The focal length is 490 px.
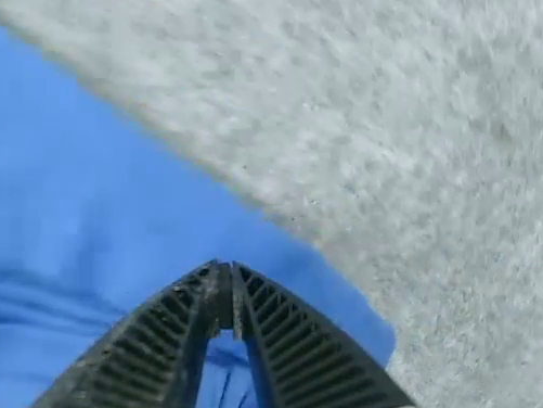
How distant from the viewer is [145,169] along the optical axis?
181mm

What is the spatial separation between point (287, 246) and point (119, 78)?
8.9 cm

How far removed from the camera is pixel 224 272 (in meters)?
0.131

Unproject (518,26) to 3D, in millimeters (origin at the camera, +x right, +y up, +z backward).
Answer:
(103, 74, -210)

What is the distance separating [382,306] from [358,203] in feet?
0.151

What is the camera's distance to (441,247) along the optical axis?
21.4 cm

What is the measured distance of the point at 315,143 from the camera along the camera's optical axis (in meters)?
0.196

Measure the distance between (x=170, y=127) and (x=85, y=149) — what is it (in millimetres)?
31

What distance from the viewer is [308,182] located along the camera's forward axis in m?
0.197

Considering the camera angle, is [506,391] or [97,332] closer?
[97,332]

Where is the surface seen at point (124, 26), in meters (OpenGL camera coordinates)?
(-0.052, 0.063, -0.175)

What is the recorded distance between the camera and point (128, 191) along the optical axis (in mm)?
180

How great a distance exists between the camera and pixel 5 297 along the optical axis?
0.172m

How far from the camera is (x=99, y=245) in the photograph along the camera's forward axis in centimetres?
17.9

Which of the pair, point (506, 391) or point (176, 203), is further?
point (506, 391)

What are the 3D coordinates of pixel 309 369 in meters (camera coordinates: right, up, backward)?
(0.007, -0.031, -0.092)

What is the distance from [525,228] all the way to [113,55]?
7.39 inches

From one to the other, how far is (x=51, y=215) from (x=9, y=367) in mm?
57

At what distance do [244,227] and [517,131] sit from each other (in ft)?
0.414

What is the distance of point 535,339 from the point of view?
233 mm
